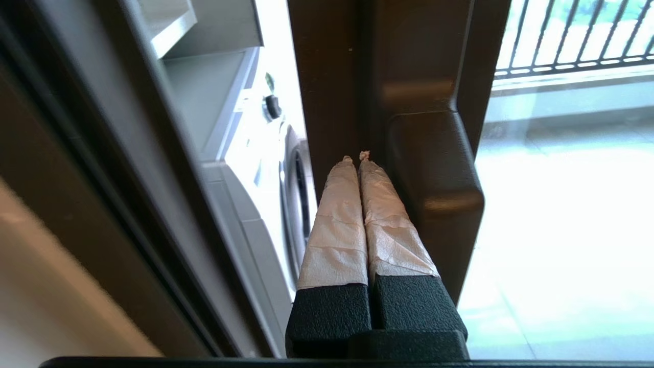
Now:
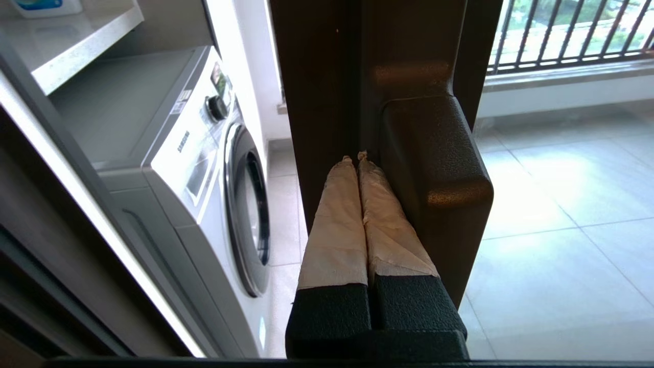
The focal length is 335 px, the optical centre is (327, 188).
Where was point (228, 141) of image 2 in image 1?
[281, 139]
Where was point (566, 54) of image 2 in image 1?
[607, 55]
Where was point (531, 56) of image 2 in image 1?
[569, 58]
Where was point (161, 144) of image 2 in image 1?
[231, 140]
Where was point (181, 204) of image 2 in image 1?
[249, 198]
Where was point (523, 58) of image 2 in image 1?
[560, 59]
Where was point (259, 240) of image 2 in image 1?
[303, 237]
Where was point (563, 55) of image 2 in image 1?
[604, 56]
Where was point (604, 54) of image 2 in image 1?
[647, 55]
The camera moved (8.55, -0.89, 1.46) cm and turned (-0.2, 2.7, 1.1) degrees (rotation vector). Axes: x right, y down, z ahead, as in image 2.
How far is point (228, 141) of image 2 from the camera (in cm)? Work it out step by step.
Same point in image 1: (281, 139)
Lens distortion: small
Corrected for the turn = (281, 139) rotated by (0.2, -2.7, -1.1) degrees = (264, 138)
Disparity in x = 264 − 228 = 36 px
Pixels from centre = 264 − 327 = -63 px
Depth = (focal length × move right − pixels from centre × move ahead) / disparity = (335 × 8.55 − (-63) × 1.46) / 36 = (2864.25 − (-91.98)) / 36 = 2956.23 / 36 = 82.1 cm
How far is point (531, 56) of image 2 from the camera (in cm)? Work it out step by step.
Same point in image 1: (569, 58)
Lens distortion: small
Corrected for the turn = (569, 58) rotated by (0.2, -2.7, -1.1) degrees = (544, 56)
Disparity in x = 544 − 531 = 13 px
Pixels from centre = 544 − 327 = 217 px
Depth = (focal length × move right − pixels from centre × move ahead) / disparity = (335 × 8.55 − 217 × 1.46) / 13 = (2864.25 − 316.82) / 13 = 2547.43 / 13 = 196.0 cm
